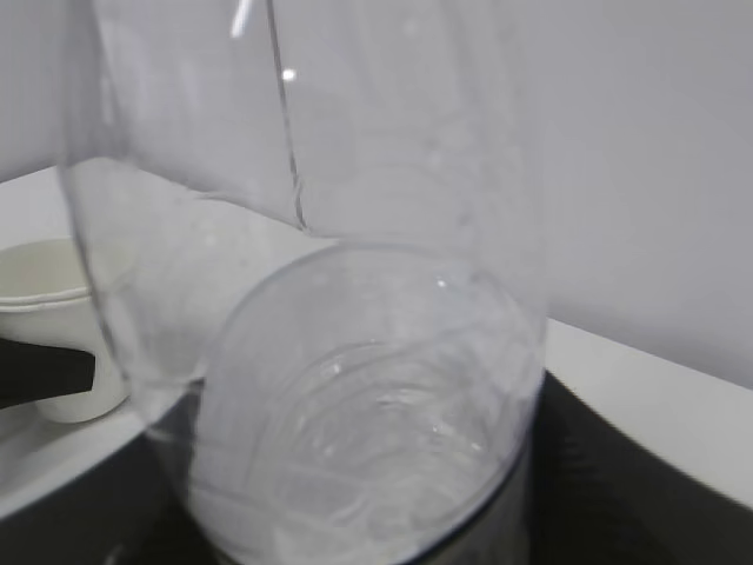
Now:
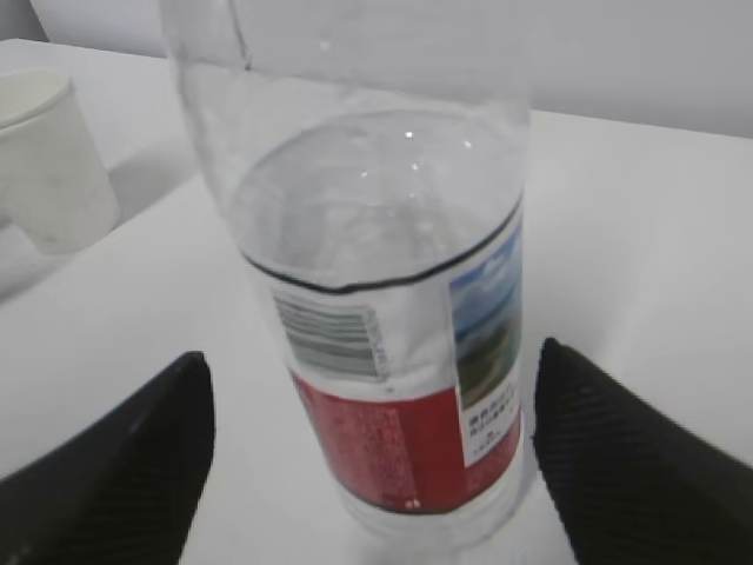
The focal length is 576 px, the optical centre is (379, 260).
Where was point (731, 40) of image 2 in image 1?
out of view
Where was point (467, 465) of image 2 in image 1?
out of view
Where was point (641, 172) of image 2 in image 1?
[678, 435]
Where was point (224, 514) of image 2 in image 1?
out of view
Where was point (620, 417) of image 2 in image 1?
on the gripper
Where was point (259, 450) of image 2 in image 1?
out of view
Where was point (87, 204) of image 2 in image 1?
[105, 377]
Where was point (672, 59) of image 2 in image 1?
[717, 314]
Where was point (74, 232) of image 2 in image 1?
[86, 404]
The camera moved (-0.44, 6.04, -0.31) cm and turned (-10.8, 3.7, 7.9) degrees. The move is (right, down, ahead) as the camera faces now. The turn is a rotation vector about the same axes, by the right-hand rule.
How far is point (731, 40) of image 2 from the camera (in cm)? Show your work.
In image 1: out of view, so can't triangulate
Estimated depth ≈ 31.9 cm
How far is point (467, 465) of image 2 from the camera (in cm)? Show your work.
In image 1: out of view, so can't triangulate
Estimated depth ≈ 15.0 cm
